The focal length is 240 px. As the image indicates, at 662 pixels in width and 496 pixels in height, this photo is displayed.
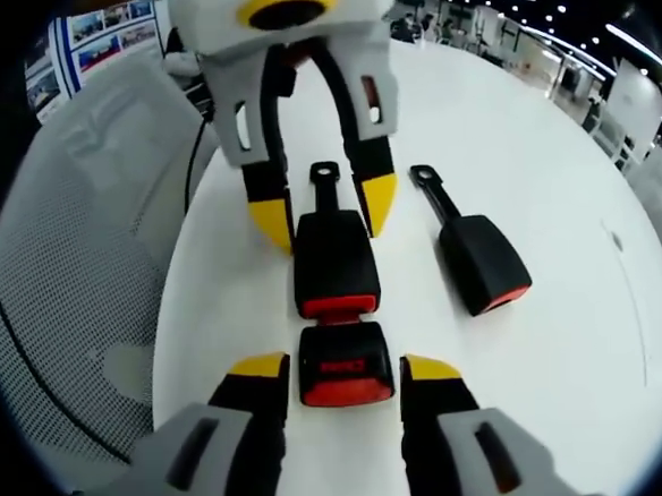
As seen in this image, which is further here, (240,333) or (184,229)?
(184,229)

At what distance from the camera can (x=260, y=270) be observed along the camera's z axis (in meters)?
0.170

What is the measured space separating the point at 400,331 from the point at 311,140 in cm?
22.4

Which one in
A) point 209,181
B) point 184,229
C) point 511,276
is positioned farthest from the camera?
point 209,181

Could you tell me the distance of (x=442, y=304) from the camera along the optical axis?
0.494 feet

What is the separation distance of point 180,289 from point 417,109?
390 mm

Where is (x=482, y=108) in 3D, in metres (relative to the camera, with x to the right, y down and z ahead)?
(0.302, -0.284, 0.350)

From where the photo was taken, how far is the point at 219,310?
0.503ft

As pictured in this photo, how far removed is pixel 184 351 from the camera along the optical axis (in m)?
0.136

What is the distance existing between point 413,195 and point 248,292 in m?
0.162

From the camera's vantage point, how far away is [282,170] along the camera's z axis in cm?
12.0

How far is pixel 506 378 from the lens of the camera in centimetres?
11.5

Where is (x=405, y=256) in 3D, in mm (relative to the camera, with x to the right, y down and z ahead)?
(55, 6, 172)

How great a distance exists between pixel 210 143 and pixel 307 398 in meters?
0.312

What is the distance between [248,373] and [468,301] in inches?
5.48

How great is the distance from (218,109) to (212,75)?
0.061 ft

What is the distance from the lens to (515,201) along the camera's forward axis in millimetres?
205

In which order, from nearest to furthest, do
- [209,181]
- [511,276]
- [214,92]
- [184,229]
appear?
1. [214,92]
2. [511,276]
3. [184,229]
4. [209,181]

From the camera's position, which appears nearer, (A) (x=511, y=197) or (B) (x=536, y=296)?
(B) (x=536, y=296)

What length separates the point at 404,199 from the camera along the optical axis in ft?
0.670

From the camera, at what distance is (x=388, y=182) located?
130mm

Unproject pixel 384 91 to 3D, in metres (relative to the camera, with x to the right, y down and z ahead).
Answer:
(0.027, -0.079, 0.100)
